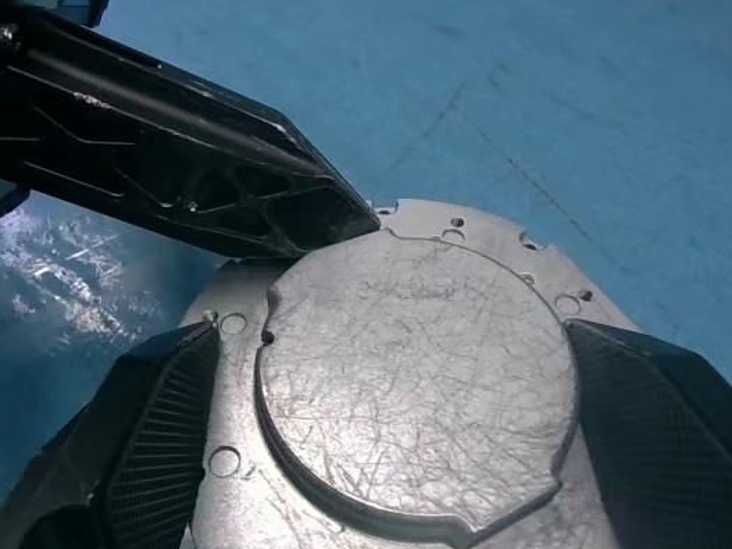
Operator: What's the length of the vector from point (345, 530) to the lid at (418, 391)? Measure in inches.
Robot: 0.9
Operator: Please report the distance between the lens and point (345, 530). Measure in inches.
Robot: 3.1
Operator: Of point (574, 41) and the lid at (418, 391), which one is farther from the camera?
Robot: point (574, 41)
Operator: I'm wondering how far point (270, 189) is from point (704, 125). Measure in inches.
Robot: 7.2
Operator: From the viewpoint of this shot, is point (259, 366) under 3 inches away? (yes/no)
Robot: No.
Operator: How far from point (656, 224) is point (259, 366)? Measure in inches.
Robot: 5.6
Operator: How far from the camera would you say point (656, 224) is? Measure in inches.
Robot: 7.0
